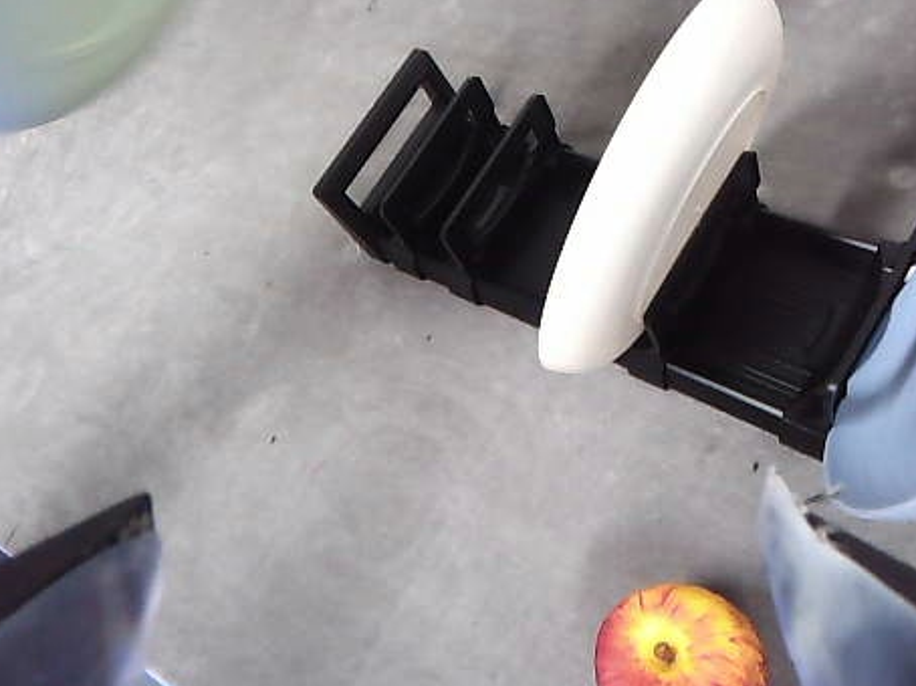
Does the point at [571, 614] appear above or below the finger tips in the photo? Below
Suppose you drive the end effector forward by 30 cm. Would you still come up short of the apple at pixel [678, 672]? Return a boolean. False
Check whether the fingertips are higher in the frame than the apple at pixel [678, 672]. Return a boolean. True
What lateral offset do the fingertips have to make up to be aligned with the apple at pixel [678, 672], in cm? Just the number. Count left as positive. -8.8
